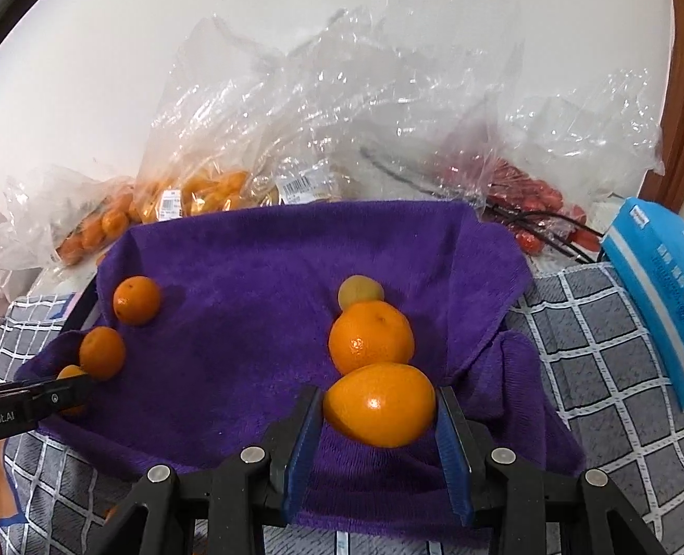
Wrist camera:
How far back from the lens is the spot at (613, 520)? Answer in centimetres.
3.6 cm
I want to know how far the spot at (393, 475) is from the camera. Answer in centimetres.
12.5 cm
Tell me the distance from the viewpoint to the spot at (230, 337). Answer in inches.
8.0 in
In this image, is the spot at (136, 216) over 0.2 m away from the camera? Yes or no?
Yes
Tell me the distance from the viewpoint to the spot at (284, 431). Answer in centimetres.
8.6 cm
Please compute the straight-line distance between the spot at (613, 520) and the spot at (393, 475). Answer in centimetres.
10.4 cm
